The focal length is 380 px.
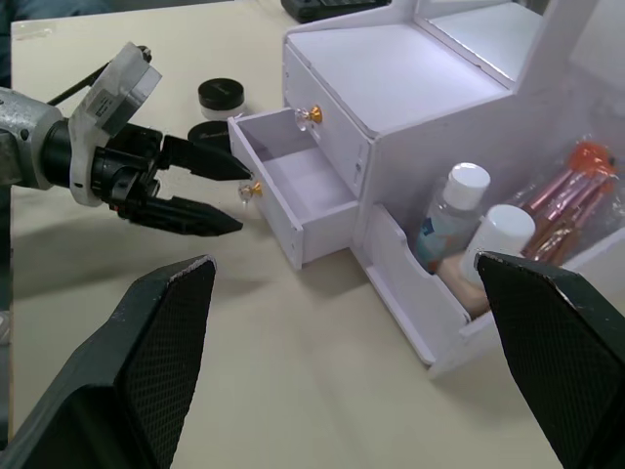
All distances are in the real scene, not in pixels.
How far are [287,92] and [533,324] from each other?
1.045ft

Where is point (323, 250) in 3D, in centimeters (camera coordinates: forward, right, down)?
(31.2, 0.9, 1.6)

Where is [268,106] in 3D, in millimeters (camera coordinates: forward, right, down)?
(471, -55, -153)

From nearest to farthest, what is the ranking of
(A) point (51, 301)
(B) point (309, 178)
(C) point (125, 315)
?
(C) point (125, 315) → (A) point (51, 301) → (B) point (309, 178)

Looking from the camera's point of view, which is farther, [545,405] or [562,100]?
[562,100]

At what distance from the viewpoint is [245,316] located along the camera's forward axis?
0.286 m

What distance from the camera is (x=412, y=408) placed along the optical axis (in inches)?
9.82

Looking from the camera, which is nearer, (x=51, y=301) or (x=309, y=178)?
(x=51, y=301)

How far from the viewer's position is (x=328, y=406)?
0.812 ft

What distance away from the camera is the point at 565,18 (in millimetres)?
232

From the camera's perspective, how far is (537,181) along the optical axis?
313 millimetres

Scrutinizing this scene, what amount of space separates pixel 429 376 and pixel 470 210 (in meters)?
0.118

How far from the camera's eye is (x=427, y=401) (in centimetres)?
25.3

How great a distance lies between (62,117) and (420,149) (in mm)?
258

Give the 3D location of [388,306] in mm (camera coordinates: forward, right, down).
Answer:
(290, 57, 57)

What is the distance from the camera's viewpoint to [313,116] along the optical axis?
30.1 cm

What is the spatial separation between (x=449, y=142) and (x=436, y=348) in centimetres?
14.2

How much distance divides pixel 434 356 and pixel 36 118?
1.028 feet

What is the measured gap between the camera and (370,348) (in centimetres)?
27.5

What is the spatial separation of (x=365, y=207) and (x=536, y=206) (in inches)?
5.42

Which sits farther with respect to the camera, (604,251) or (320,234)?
(320,234)

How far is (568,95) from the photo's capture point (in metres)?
0.293

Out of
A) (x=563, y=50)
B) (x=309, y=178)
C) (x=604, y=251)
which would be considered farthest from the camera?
(x=309, y=178)
